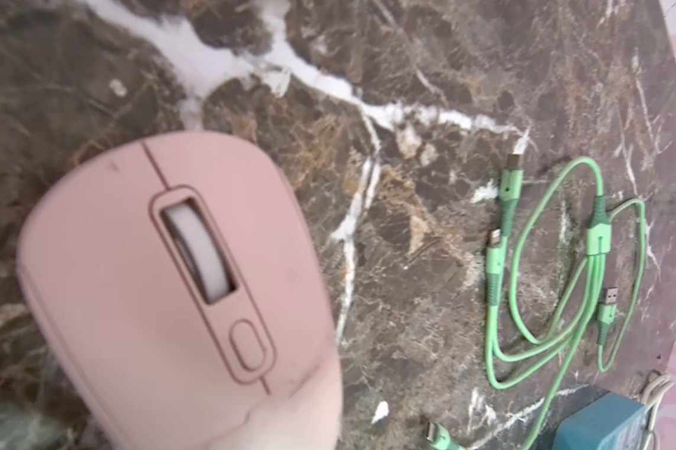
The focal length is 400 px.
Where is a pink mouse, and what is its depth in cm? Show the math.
Location: (170, 279)
Edges: (83, 398), (319, 269)
Size in the image = sqrt((319 - 83)^2 + (398 - 269)^2) = 269 px
Real size: about 5.4 cm
Depth = focal length * real size / size in the image = 400 * 5.4 / 269 = 8.0 cm
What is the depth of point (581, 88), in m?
0.24
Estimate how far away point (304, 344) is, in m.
0.09
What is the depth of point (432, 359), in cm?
19.3
